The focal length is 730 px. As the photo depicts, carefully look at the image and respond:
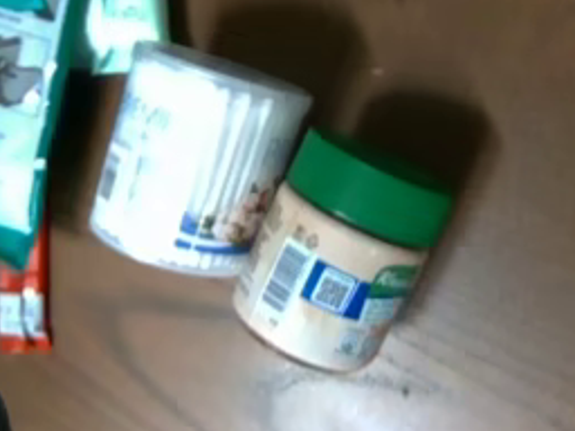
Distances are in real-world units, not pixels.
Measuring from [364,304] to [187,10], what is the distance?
179mm

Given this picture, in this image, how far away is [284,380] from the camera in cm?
35.9

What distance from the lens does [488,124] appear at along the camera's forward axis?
31.2 centimetres

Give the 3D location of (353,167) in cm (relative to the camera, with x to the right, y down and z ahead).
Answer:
(2.5, -1.8, 27.0)

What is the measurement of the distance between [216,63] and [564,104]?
0.148 metres

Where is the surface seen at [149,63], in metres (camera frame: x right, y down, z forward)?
(-0.054, -0.060, 0.288)

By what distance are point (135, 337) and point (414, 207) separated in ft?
0.610

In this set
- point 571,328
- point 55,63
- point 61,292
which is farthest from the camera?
point 61,292

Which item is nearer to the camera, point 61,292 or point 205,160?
point 205,160

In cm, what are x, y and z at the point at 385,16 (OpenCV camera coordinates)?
(4.4, -9.0, 32.5)

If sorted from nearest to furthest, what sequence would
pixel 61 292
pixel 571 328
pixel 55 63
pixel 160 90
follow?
pixel 160 90, pixel 571 328, pixel 55 63, pixel 61 292

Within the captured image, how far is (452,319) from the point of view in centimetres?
32.5

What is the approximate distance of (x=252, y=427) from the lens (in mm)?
368

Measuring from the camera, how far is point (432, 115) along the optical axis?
32.1cm

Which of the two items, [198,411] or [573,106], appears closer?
[573,106]

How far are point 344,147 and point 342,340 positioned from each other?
7.4cm

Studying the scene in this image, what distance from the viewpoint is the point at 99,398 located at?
0.403 meters

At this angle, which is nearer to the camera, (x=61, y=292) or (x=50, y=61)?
(x=50, y=61)

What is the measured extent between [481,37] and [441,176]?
63mm

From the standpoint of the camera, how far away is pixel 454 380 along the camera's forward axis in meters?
0.327

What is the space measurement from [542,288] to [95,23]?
242 millimetres

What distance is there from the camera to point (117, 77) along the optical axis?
38.3cm

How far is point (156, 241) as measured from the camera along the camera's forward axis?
295 millimetres
